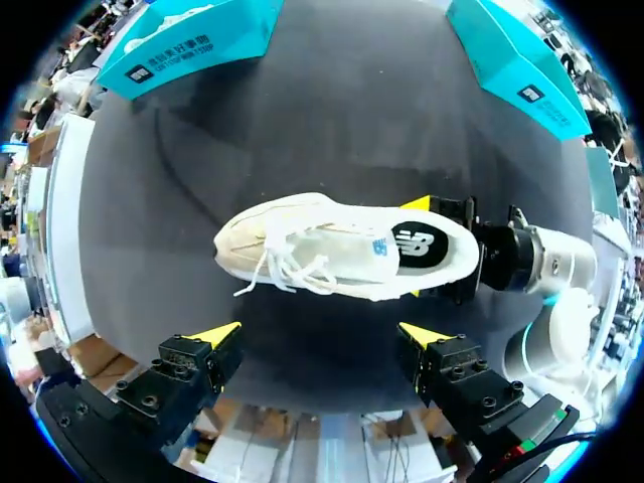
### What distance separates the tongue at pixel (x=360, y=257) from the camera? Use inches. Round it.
8 inches

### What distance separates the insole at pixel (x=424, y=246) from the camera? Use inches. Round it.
9 inches

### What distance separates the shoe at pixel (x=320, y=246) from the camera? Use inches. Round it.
8 inches

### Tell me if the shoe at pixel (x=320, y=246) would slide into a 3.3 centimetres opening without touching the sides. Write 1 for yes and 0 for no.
0

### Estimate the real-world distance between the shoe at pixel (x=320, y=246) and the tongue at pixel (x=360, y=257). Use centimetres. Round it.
4 centimetres

